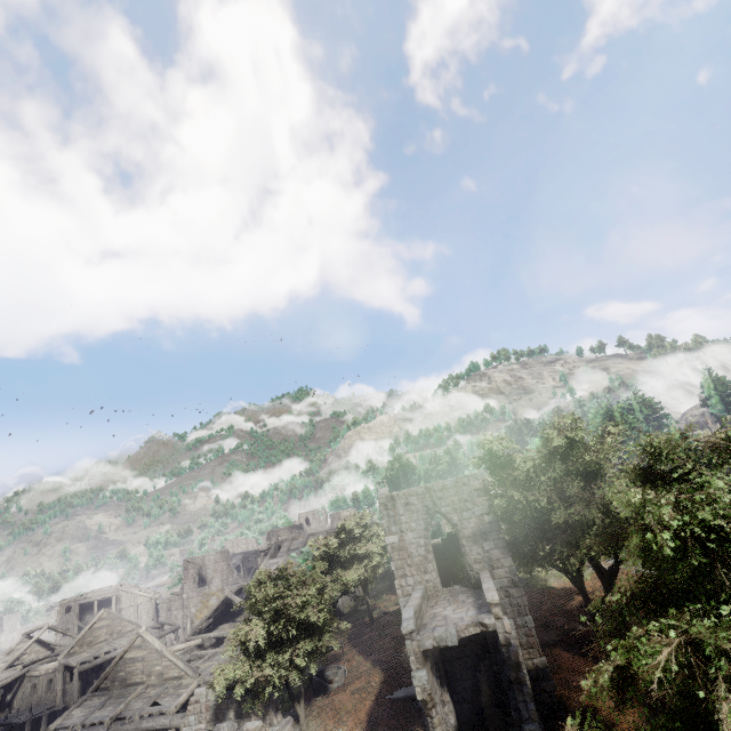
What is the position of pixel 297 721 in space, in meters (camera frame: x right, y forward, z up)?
(-3.55, 19.11, -18.60)

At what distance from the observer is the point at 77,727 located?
71.2 feet

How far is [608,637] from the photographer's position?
7.88m

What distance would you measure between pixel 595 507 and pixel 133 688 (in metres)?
30.0

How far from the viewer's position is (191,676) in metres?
23.0

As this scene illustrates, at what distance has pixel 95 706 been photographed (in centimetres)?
2306

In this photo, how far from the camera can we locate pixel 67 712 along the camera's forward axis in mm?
23125

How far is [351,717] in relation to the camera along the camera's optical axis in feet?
60.6

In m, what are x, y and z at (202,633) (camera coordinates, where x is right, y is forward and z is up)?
(-15.34, 34.44, -25.24)

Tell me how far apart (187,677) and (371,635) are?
1236cm

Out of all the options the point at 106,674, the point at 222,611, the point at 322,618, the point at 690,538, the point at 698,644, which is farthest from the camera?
the point at 222,611

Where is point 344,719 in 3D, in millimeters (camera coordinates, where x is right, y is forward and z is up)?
(-1071, 18531, -17923)

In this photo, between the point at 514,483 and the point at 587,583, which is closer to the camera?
the point at 514,483

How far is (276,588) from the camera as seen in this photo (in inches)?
762

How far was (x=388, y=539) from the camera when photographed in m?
19.7

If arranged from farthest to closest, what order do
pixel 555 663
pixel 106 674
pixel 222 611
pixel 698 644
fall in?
pixel 222 611, pixel 106 674, pixel 555 663, pixel 698 644

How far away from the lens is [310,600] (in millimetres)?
18562

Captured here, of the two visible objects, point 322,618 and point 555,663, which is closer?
point 322,618

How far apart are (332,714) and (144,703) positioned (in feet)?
40.2

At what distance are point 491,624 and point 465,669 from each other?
601 centimetres

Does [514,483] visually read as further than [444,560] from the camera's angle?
No

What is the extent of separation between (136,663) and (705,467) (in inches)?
1299

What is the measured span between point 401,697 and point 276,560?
2729 cm
